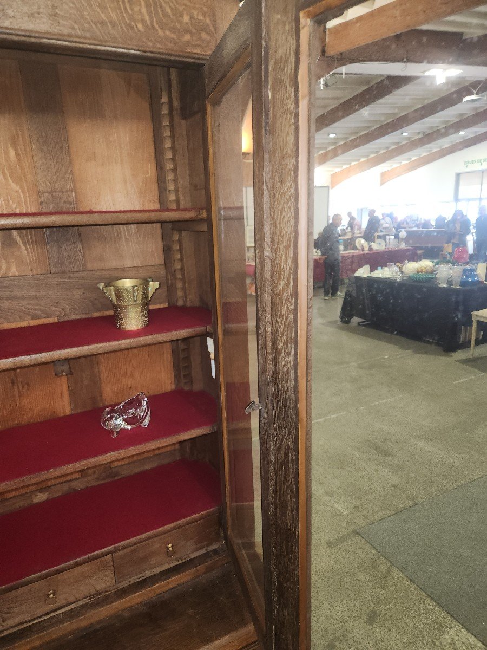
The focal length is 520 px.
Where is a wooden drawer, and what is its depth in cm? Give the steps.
Location: (165, 552)
Endpoints: (116, 569), (219, 527)
Span in the image = sqrt((219 - 116)^2 + (569 - 527)^2) = 111 px
True span: about 29.3 cm
Depth = focal length * true span / span in the image = 520 * 29.3 / 111 = 137.3 cm
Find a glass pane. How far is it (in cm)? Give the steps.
Location: (239, 324)
Endpoints: (231, 90), (262, 609)
Span in the image = sqrt((262 - 231)^2 + (609 - 90)^2) = 520 px
True span: about 122.4 cm
Depth = focal length * true span / span in the image = 520 * 122.4 / 520 = 122.4 cm
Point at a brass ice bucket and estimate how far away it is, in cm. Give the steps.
Location: (130, 301)
Endpoints: (126, 279), (136, 329)
Span in the image = sqrt((136 - 126)^2 + (329 - 279)^2) = 51 px
True span: about 12.1 cm
Depth = focal length * true span / span in the image = 520 * 12.1 / 51 = 123.4 cm
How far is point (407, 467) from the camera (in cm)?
204.0
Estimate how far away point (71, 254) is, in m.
1.360
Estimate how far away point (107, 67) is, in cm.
130.3
